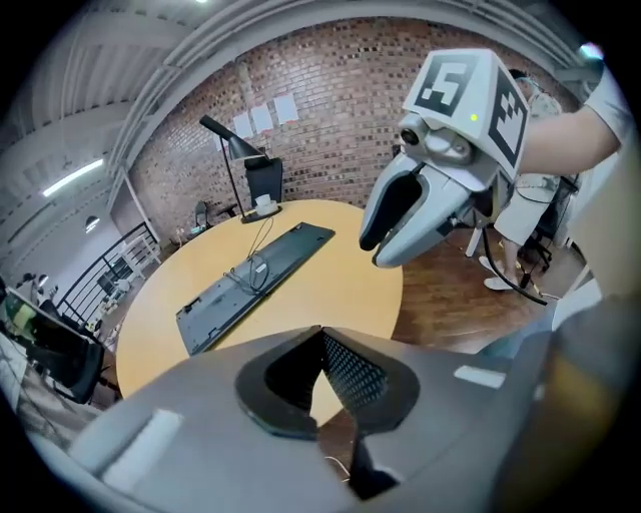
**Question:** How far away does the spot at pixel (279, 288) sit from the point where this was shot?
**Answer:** 12.5 in

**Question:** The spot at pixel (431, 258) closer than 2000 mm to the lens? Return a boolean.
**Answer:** True

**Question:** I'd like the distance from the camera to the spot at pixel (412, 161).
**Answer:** 4.7 in

